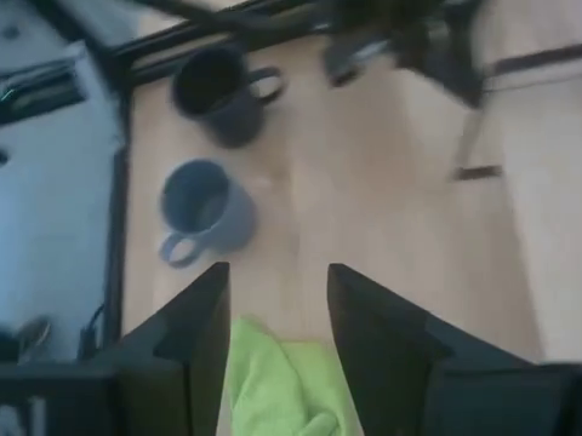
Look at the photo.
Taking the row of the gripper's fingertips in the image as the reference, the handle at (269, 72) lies above it.
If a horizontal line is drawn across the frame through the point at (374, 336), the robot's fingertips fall above it.
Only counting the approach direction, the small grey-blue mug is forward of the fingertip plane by 37 centimeters.
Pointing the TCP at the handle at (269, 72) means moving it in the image up.
